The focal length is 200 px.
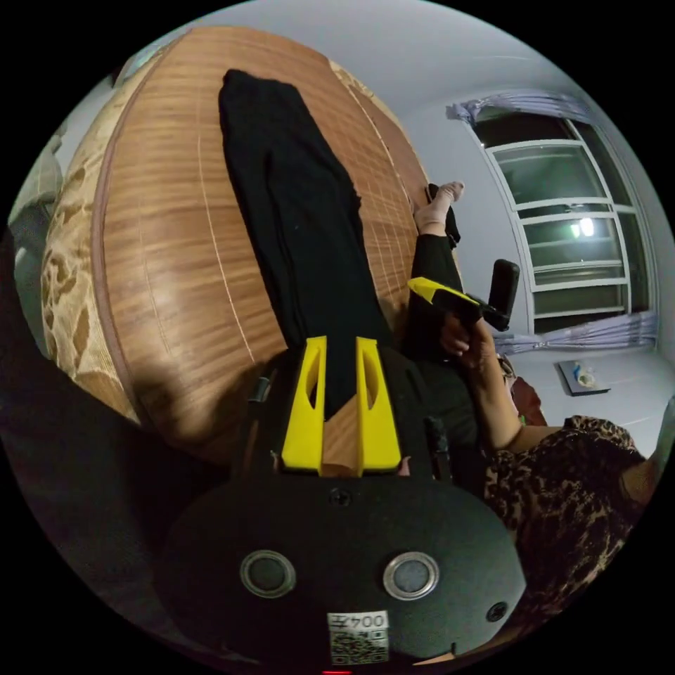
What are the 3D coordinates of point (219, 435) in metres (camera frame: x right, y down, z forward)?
(-0.121, 0.092, 0.164)

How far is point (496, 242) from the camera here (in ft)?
5.23

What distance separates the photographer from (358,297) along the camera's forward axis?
0.31 m

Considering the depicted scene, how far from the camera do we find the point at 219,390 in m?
0.17

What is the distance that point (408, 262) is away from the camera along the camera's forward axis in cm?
55.2

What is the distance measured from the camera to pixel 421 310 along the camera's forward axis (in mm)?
502

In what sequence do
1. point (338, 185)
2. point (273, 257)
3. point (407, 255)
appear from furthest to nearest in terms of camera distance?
point (407, 255), point (338, 185), point (273, 257)

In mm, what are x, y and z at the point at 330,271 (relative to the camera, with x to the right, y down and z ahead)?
(-14, -101, 267)

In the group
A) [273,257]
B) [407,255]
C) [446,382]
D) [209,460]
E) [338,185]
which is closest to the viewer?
[209,460]

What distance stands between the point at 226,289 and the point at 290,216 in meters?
0.13

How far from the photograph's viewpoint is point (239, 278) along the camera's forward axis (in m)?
0.19

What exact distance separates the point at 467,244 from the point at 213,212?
7.988 ft

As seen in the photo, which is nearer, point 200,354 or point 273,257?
point 200,354

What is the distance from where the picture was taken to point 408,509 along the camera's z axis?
42 mm

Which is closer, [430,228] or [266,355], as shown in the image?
[266,355]

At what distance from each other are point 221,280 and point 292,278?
0.08 meters

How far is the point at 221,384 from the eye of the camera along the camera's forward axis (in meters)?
0.17

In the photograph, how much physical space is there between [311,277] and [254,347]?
11.3cm

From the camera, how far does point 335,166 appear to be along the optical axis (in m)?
0.29

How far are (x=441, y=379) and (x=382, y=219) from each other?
1.404ft

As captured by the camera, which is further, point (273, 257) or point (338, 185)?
point (338, 185)

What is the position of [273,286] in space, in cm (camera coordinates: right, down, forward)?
(-7.8, -6.6, 21.6)

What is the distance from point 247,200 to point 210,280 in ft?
0.35
